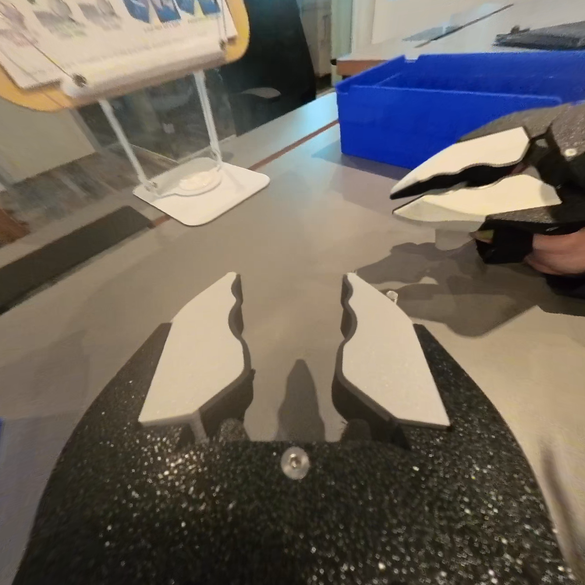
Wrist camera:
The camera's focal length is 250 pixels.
[INFO] estimated depth of the blue bin seen at column 443, row 126 (cm): 32.0
[INFO] lens-to-point column 545, row 17 distance (cm): 77.6
[INFO] line length the blue bin seen at column 443, row 126 to point column 545, row 17 (cm): 99.9
[INFO] point column 59, row 131 range from camera (cm): 262.4
[INFO] camera depth of point column 235, row 306 (cm): 10.0
[INFO] depth reading for point column 231, row 235 (cm): 33.5
[INFO] point column 158, row 149 z distance from camera (cm): 267.2
[INFO] point column 352, row 583 distance from viewpoint (cm): 3.6
